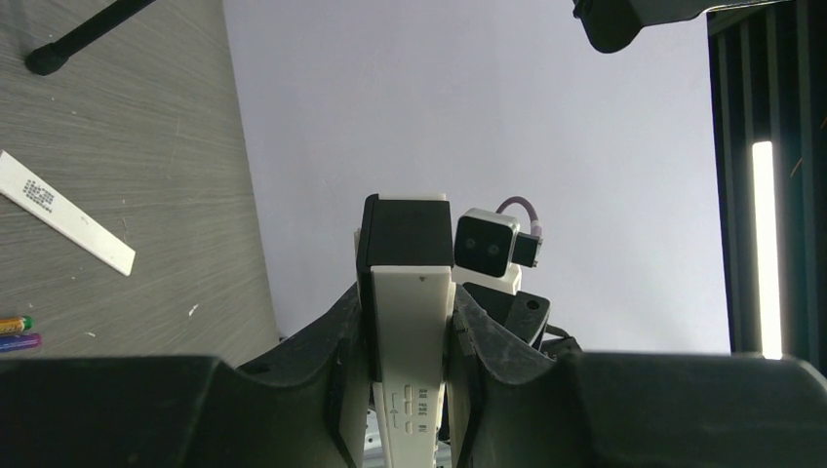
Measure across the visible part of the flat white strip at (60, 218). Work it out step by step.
Real span: about 2.6 cm
Opposite edges: (53, 228), (72, 203)
Apparent span = sqrt((72 - 53)^2 + (228 - 203)^2) = 31 px
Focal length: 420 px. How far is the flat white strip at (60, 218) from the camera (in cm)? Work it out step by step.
Depth = focal length * real span / apparent span = 420 * 2.6 / 31 = 35.2 cm
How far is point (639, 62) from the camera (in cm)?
83.3
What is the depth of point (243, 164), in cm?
76.6
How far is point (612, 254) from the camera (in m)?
0.87
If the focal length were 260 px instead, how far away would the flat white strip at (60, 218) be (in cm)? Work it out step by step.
Depth = focal length * real span / apparent span = 260 * 2.6 / 31 = 21.8 cm
